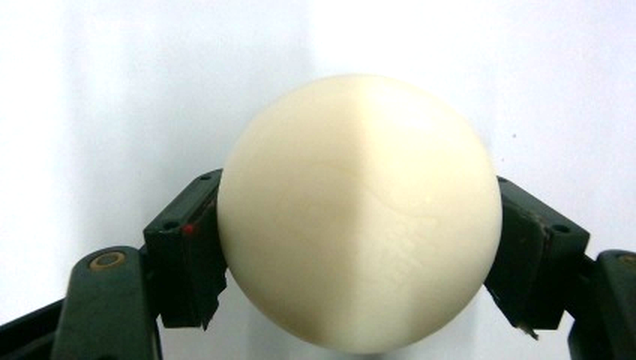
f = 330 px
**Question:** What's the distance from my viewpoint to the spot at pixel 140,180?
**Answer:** Maybe 11.3 centimetres.

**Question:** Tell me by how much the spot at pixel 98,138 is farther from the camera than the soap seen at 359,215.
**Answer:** 4.9 centimetres farther.

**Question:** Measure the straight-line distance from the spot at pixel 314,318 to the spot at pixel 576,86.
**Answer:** The distance is about 10.7 centimetres.

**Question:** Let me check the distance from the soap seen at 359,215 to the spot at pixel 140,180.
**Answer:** That's roughly 8.6 centimetres.

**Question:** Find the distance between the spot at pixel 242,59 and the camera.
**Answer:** Looks like 10.9 centimetres.

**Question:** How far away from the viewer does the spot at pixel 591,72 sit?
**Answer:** Around 10.1 centimetres.

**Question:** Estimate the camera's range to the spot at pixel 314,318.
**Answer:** About 6.9 centimetres.

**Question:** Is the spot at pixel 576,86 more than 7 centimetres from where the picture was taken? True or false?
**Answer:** true

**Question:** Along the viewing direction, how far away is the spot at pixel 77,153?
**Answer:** 11.3 centimetres from the camera.

